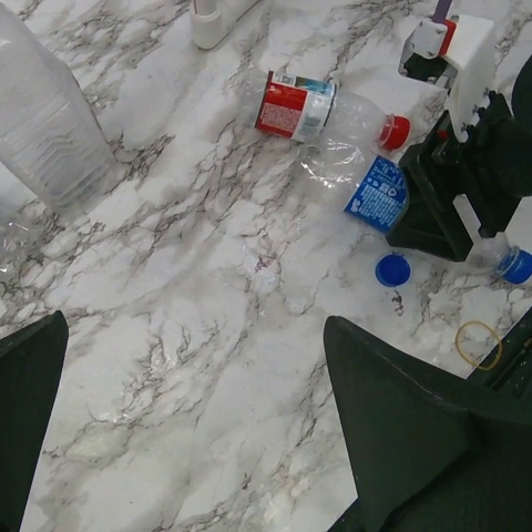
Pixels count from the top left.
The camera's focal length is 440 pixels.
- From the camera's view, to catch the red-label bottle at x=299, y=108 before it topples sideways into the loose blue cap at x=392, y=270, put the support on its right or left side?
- right
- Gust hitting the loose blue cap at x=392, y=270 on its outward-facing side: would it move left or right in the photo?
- left
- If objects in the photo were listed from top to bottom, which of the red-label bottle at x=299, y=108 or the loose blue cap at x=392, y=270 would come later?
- the loose blue cap
